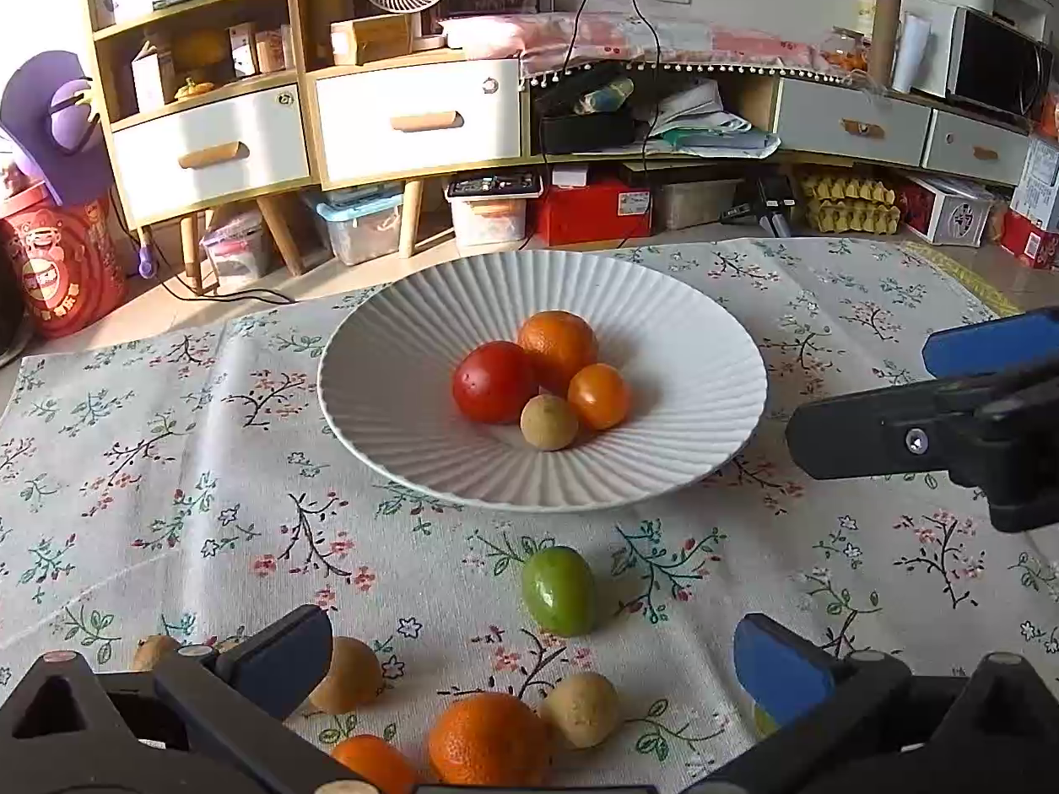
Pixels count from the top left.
Q1. Work out whether the tan fruit located at (549, 424) or the green fruit located at (559, 591) is the more distant one. Tell me briefly.
A1. The tan fruit is further away.

Q2. Hey, how wide's the red tomato? No need to be exact. Tell me briefly.
A2. 0.04m

Q3. Tell me the distance between the green fruit located at (559, 591) and the red tomato located at (492, 382). No need to be exact. Tell me briefly.
A3. I'd say 0.11m.

Q4. For this image, determine the depth of the floral cloth. No need to be exact. Tell me briefly.
A4. About 0.28m.

Q5. Not the length, the width: how wide is the green fruit located at (559, 591)? No need to be exact. Tell me briefly.
A5. 0.03m, roughly.

Q6. With the gripper opened to 0.01m, will the tan fruit located at (549, 424) fit between the fingers?
A6. Nope

Q7. In three-dimensional space, how far apart are the tan fruit located at (549, 424) and the white ribbed plate located at (382, 433)? No need to be exact. Tell me briefly.
A7. approx 0.07m

